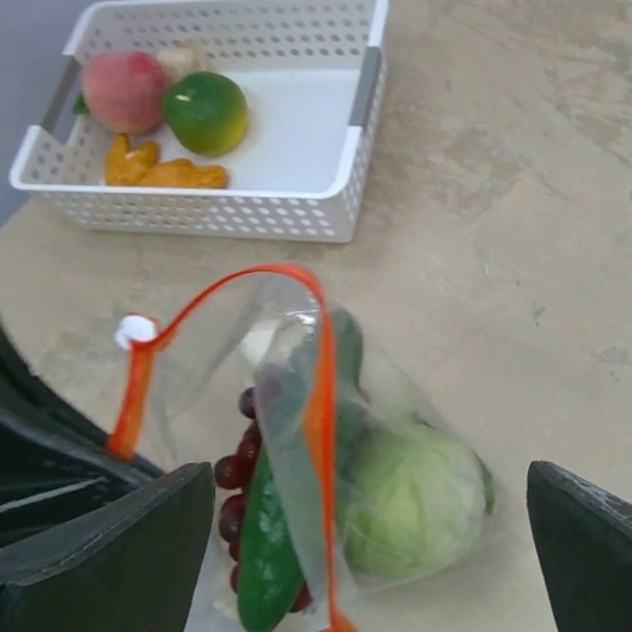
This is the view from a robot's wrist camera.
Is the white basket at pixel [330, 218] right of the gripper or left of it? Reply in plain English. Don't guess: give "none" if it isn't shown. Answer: The answer is left.
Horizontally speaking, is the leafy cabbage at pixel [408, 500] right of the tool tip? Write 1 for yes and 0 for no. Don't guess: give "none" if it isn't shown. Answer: 1
